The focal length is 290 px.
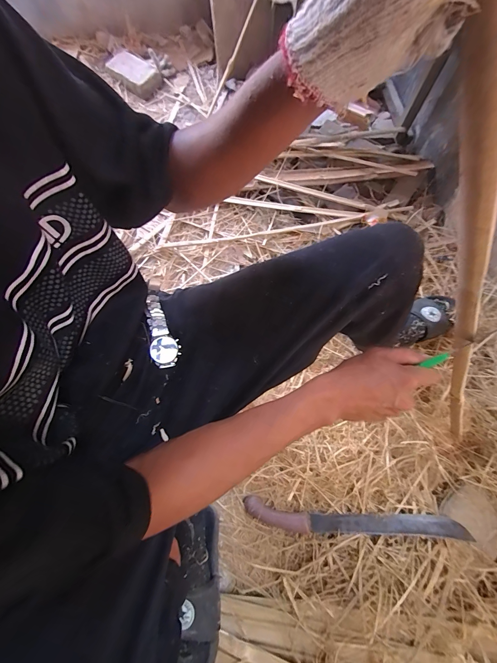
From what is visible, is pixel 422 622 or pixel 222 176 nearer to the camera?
pixel 222 176

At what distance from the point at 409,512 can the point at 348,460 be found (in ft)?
0.46

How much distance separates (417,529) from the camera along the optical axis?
556 millimetres

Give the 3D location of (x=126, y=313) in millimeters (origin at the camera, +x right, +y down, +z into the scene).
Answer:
(-160, -24, 385)

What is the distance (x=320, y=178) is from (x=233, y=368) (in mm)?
874

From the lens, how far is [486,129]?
6.38 inches

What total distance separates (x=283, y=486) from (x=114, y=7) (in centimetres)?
216.7

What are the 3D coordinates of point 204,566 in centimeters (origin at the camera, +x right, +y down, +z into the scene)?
(-7.9, 42.3, 52.7)

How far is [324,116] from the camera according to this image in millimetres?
1173

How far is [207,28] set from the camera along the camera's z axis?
54.17 inches

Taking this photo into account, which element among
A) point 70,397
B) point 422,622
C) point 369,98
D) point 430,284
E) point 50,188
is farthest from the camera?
point 369,98

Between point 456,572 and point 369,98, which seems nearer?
point 456,572

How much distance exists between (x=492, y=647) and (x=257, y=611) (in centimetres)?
36.8

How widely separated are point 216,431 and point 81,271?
9.13 inches

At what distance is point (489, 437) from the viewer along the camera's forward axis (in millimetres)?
637

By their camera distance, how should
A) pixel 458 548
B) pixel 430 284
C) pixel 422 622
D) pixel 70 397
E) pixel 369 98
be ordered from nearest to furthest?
pixel 70 397 → pixel 422 622 → pixel 458 548 → pixel 430 284 → pixel 369 98

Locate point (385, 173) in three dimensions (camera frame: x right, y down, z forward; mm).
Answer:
(451, -521, 966)

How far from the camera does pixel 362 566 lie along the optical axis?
1.755 feet

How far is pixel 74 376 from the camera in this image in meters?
0.34

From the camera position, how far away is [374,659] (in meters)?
0.46

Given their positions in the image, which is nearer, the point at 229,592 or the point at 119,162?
the point at 119,162

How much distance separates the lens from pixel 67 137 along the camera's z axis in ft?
0.78

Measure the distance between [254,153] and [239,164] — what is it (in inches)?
0.73
